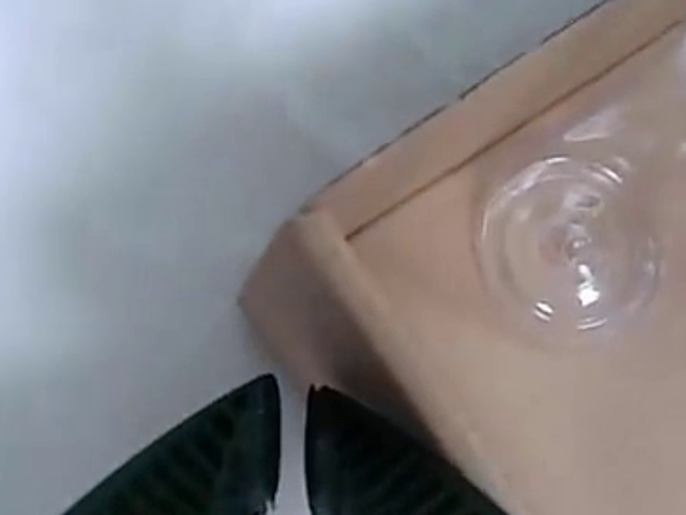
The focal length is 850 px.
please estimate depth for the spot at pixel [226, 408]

~127 mm

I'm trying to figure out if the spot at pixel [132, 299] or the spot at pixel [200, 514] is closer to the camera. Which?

the spot at pixel [200, 514]

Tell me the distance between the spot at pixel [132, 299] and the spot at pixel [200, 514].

~68 mm

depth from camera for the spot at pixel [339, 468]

~120 mm

